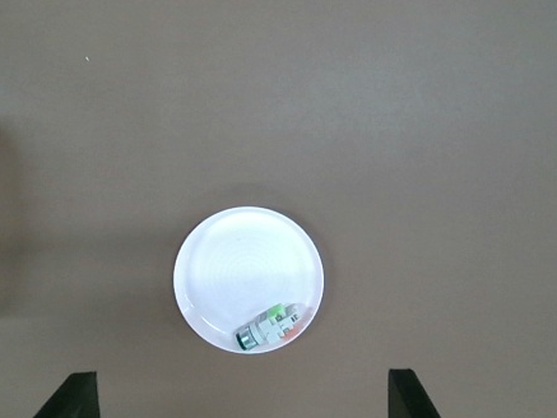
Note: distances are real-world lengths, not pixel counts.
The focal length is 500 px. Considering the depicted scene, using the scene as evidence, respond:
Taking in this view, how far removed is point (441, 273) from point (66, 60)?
531 mm

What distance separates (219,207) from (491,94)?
1.175 ft

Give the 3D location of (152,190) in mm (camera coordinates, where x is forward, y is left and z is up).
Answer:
(609, 156, 23)

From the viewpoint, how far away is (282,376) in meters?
0.636

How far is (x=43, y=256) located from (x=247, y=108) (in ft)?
1.039

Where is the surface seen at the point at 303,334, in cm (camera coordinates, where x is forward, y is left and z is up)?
(63.0, -3.2, -15.9)

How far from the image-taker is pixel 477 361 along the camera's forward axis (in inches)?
24.93

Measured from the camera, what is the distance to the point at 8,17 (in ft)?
1.919

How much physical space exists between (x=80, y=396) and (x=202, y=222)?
48.0cm

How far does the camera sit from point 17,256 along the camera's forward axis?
2.029 ft

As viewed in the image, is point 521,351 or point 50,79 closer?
point 50,79

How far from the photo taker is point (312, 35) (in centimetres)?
58.7

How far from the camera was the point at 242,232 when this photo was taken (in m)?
0.611

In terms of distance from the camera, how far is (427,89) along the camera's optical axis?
0.594 meters

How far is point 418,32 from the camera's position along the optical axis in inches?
23.09

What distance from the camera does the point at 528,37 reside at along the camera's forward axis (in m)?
0.587

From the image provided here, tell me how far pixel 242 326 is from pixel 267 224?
13.4 centimetres

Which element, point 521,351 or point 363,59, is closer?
point 363,59

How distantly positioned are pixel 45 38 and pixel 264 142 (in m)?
0.293

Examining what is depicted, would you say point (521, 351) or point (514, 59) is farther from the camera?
point (521, 351)

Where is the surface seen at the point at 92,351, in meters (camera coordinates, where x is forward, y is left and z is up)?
(0.632, 0.239, -0.182)
